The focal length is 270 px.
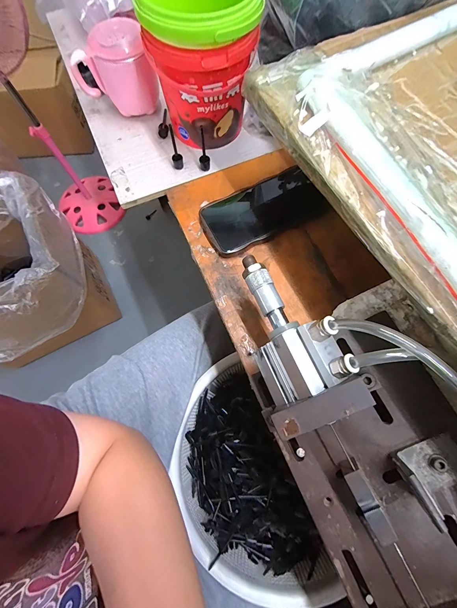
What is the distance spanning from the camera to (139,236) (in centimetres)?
119.2

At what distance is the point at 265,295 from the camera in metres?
0.250

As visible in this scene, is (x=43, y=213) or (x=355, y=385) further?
(x=43, y=213)

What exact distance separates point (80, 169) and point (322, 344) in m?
1.660

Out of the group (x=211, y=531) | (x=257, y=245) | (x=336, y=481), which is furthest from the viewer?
(x=211, y=531)

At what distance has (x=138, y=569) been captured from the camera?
0.499 ft

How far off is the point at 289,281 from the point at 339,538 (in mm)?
250

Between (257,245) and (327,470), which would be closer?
(327,470)

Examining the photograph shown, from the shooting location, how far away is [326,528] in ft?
0.771

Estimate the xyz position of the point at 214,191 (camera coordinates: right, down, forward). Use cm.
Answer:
(-2.0, -15.5, 37.3)

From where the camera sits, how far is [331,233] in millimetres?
351

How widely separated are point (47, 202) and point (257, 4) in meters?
0.677

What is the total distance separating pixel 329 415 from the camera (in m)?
0.188

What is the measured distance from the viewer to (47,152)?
55.60 inches

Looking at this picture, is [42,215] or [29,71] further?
[29,71]

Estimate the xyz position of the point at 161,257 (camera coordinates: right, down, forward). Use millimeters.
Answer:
(-289, -201, 1168)

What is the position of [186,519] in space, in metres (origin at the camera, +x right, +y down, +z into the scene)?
(-0.063, 0.325, 0.409)

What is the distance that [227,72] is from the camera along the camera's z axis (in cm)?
31.1

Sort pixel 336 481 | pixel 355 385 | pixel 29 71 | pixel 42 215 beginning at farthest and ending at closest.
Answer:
pixel 29 71
pixel 42 215
pixel 336 481
pixel 355 385

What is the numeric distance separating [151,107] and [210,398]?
508 mm

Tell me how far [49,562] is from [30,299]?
581 mm

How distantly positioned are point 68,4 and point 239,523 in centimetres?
76.0

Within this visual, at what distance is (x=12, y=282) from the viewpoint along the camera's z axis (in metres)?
0.609
